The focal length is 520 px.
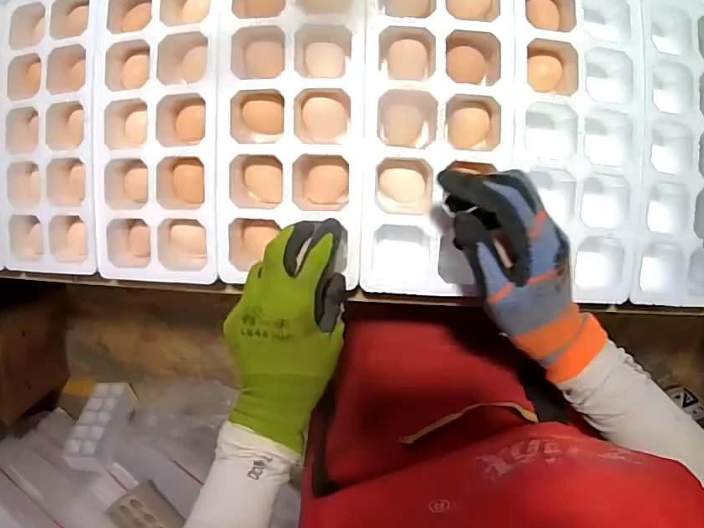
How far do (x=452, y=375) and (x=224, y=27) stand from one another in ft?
1.288

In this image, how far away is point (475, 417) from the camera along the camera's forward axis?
1.305ft

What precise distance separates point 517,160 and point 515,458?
0.247 m

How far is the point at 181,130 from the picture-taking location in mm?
459

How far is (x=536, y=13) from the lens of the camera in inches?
16.42

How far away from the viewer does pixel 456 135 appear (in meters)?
0.457

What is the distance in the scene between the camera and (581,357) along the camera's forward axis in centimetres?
34.8

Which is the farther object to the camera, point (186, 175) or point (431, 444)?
point (186, 175)

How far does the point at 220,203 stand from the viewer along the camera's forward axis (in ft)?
1.432

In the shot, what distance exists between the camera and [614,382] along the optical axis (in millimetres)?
330

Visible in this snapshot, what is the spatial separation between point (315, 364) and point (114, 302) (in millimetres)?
1247

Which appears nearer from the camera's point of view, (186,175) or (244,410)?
(244,410)

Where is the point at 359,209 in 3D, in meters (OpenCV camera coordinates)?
(0.007, -0.045, 0.430)

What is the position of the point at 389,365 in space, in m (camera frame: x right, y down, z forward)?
(0.042, 0.111, 0.563)

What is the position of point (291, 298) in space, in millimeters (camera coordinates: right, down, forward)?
(-43, 25, 369)

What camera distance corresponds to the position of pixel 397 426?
1.420ft

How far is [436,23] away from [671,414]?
359mm

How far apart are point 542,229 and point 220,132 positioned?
27.5 centimetres

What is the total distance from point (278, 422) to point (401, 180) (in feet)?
0.756

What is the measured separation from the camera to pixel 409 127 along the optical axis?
459 mm
